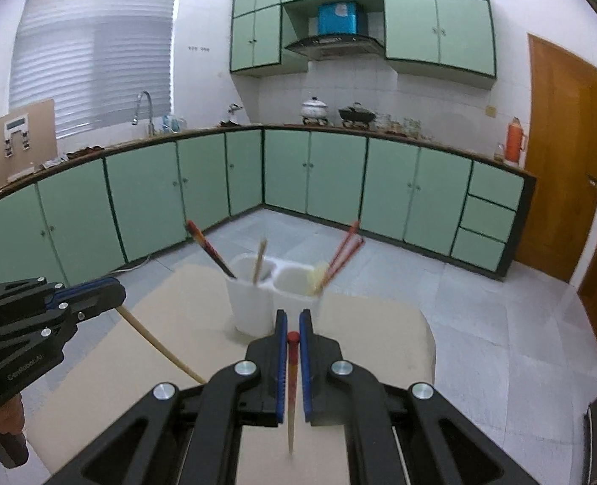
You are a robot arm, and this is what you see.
**closest to cam between the spot at pixel (x=145, y=283) and the spot at pixel (x=304, y=197)? Answer in JSON.**
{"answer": "spot at pixel (x=145, y=283)"}

**Work out whether the spot at pixel (x=408, y=332) or the spot at pixel (x=427, y=128) is the more distant one. Answer in JSON.**
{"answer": "spot at pixel (x=427, y=128)"}

**In this picture, how far from the camera is the spot at pixel (x=410, y=80), in metres? Answer in JSON.**
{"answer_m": 1.71}

**The spot at pixel (x=312, y=171) is how far from the camera, in metres? Answer in JSON.**
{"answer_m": 1.99}

